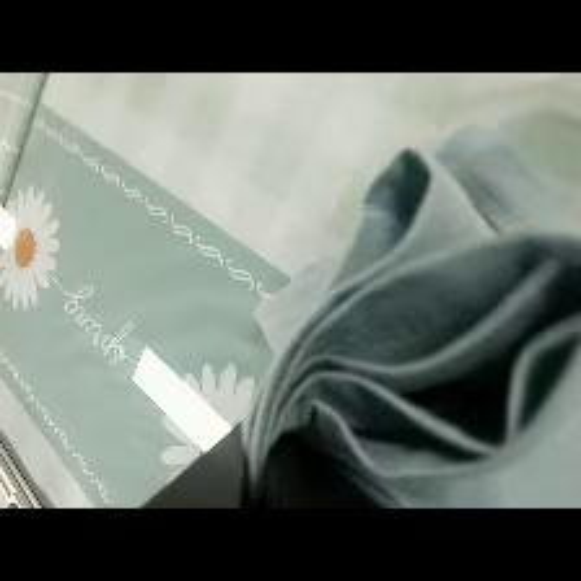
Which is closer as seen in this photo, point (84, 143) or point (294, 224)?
point (294, 224)

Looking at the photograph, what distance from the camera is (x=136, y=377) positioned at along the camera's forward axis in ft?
1.553

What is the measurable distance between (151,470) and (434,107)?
0.323m

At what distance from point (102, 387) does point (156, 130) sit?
21.5 centimetres

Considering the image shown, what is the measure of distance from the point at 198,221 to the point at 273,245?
73 millimetres

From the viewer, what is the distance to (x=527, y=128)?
0.275m

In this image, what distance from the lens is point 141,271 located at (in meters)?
0.468

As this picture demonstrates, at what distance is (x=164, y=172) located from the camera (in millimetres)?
449

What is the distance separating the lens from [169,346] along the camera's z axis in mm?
445

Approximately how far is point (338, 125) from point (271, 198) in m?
0.062

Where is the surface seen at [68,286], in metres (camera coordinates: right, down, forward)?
(-0.166, -0.033, 0.538)

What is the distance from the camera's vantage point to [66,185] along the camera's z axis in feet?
1.773

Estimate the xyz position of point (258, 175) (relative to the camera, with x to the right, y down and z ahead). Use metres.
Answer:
(0.004, -0.096, 0.386)

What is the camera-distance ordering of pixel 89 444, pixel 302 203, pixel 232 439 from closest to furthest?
1. pixel 232 439
2. pixel 302 203
3. pixel 89 444

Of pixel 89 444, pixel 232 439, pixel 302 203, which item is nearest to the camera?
pixel 232 439

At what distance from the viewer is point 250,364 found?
39.0cm

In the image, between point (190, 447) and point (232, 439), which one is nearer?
point (232, 439)

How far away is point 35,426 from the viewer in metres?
0.579

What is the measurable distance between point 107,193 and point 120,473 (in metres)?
0.233

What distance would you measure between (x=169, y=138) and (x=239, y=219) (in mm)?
98

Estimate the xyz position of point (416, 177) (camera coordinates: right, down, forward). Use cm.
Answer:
(8.6, -7.6, 31.0)

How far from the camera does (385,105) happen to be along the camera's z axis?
1.063 ft
